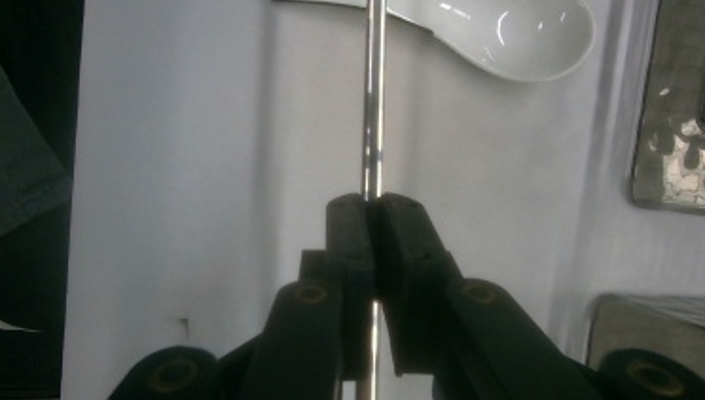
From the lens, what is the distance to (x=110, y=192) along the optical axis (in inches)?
6.23

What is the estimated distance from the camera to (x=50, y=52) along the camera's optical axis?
0.635ft

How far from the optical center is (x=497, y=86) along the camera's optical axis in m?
0.19

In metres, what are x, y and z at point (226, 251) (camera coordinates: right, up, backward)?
(-0.053, -0.021, -0.170)

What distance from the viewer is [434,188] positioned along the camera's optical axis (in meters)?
0.19

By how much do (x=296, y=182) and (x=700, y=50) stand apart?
0.595 feet

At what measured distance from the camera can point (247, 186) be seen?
6.69 inches

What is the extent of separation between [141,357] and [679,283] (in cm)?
26.9

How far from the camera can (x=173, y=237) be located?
165mm

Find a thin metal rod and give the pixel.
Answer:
(372,93)

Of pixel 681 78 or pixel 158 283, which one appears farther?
pixel 681 78

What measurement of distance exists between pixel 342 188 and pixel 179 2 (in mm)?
98

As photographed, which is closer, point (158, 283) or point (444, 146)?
point (158, 283)

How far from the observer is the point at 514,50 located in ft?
0.58

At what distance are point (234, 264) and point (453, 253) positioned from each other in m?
0.10

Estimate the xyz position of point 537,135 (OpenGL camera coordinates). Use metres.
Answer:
(0.087, 0.030, -0.198)

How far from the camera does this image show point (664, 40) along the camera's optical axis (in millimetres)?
197

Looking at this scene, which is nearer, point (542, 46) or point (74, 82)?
point (542, 46)
